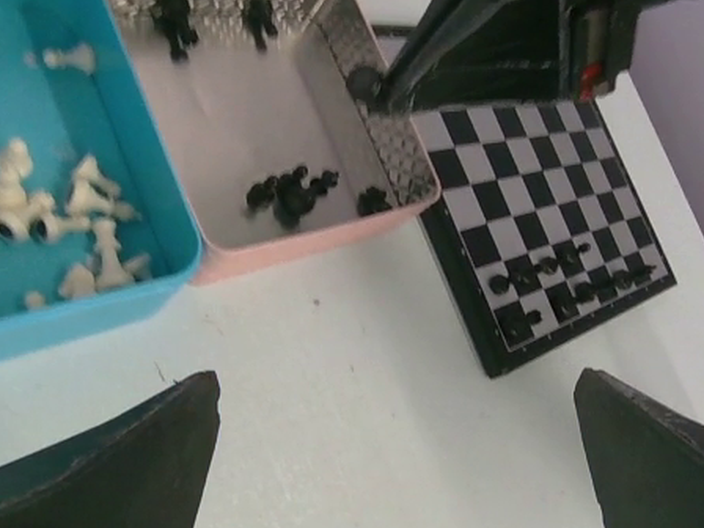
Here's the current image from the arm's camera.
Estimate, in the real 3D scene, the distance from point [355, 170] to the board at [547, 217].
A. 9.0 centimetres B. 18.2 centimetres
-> B
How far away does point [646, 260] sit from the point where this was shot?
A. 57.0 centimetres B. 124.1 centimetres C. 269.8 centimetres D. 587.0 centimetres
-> A
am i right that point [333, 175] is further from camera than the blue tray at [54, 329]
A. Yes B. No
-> A
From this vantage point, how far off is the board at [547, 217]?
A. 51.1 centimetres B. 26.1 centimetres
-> A
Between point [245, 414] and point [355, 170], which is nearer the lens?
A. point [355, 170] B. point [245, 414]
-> B
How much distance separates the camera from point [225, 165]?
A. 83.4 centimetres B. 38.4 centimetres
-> B
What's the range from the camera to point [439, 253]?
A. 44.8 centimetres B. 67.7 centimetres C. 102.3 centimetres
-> A
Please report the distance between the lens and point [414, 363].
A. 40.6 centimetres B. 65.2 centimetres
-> A
